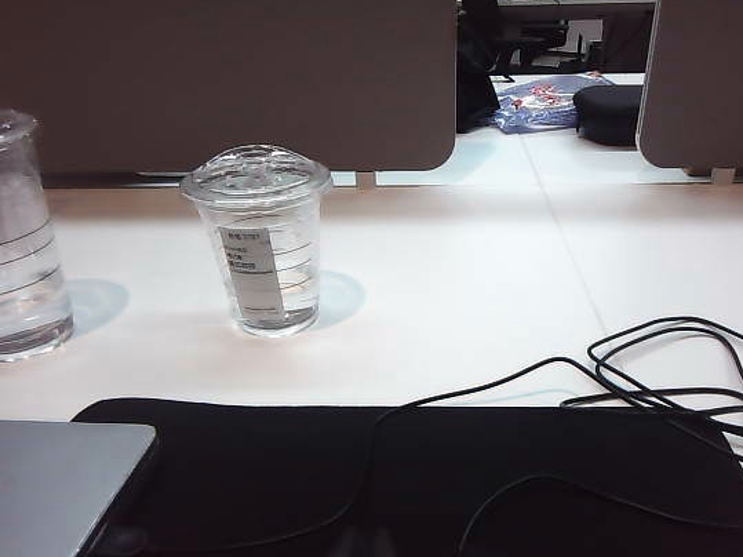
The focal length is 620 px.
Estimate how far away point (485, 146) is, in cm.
87.5
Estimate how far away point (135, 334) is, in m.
0.447
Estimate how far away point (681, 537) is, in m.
0.278
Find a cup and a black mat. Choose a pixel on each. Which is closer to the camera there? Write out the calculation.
Cup: at (13, 248), depth ≈ 39.0 cm
Black mat: at (530, 538), depth ≈ 27.9 cm
Compare the depths: 27.9 < 39.0
Closer to the camera: black mat
